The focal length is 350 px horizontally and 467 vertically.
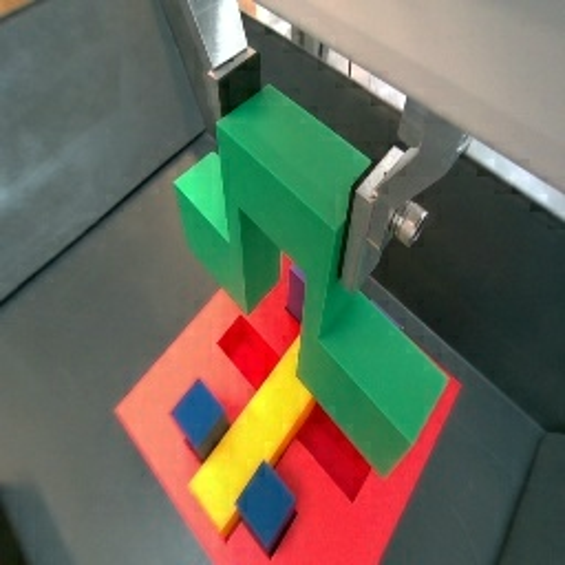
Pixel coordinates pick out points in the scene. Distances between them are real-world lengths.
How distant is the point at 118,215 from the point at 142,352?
0.170m

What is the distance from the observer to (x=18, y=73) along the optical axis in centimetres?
42.5

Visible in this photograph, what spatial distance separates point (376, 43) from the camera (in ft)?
0.234

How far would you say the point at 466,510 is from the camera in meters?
0.328

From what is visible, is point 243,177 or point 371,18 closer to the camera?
point 371,18

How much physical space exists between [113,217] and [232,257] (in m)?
0.352

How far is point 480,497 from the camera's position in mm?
333

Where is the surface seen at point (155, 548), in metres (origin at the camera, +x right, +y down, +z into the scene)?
(-0.111, 0.184, 0.314)

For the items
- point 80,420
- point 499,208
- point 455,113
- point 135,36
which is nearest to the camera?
point 455,113

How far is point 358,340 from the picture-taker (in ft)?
0.546

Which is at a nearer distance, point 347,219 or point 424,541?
point 347,219

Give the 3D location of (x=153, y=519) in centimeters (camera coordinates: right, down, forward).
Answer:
(-11.7, 16.9, 32.4)

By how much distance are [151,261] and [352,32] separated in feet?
1.362

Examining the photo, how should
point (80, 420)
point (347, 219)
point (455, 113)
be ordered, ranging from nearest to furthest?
point (455, 113), point (347, 219), point (80, 420)

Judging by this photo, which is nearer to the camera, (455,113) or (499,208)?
(455,113)

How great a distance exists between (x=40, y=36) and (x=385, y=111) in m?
0.433

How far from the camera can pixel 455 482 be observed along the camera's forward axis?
0.339 metres

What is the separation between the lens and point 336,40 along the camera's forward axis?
78 millimetres

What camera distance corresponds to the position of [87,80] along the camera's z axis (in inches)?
18.25

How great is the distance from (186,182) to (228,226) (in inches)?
1.90

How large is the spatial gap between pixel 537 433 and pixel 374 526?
216 mm

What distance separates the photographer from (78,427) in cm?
35.9

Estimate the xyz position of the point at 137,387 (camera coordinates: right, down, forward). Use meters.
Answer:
(-0.130, 0.074, 0.322)
